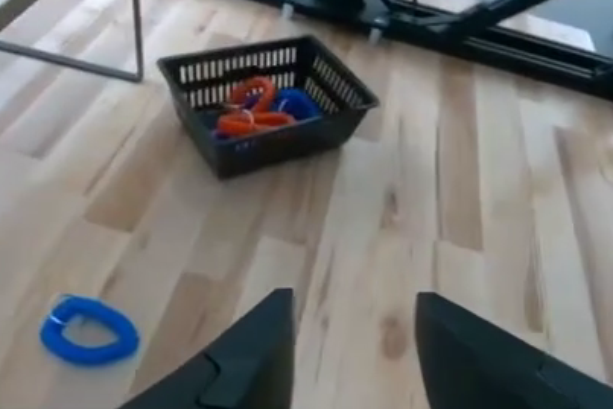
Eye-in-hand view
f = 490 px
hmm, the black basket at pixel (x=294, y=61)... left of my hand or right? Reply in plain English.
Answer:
In this image, the black basket sits on the gripper's left.
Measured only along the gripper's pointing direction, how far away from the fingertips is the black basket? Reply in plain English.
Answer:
Looking down the gripper's axis, the fingertips are behind the black basket by 400 mm.
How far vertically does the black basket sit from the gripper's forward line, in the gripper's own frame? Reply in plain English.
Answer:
The up/down offset of the black basket from the tool axis, in the gripper frame, is 49 mm up.
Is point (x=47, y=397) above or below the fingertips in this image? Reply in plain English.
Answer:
Point (x=47, y=397) appears below the fingertips in the image.
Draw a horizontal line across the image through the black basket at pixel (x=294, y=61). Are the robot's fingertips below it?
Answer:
Yes.
